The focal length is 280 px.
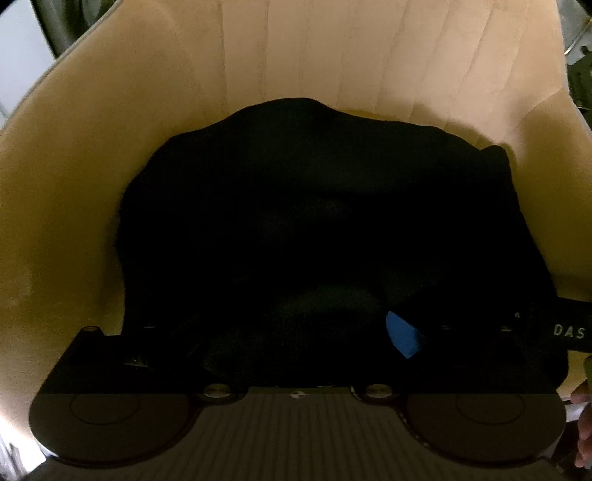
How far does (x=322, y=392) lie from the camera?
2.39 inches

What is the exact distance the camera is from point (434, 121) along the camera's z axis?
260mm

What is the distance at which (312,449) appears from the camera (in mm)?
43

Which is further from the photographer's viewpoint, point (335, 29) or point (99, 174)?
point (335, 29)

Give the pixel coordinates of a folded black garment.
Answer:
(315, 207)

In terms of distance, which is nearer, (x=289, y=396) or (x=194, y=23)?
(x=289, y=396)

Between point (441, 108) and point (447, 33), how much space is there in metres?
0.089

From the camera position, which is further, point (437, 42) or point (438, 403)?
point (437, 42)

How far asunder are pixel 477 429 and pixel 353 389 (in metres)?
0.033

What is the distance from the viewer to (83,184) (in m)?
0.118

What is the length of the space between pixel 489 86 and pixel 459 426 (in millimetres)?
318

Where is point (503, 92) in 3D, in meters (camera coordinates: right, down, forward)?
(0.223, -0.168, 0.204)

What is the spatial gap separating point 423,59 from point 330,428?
11.78 inches

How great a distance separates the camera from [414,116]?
10.32 inches

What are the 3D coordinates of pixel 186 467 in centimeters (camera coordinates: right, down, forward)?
(-2.1, 4.0, 3.5)

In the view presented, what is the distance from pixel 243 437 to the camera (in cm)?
4.5

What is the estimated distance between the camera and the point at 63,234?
0.348 ft

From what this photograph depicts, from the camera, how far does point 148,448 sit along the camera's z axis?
1.44 inches

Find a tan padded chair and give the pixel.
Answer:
(370, 55)

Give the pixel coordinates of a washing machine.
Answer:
(59, 29)
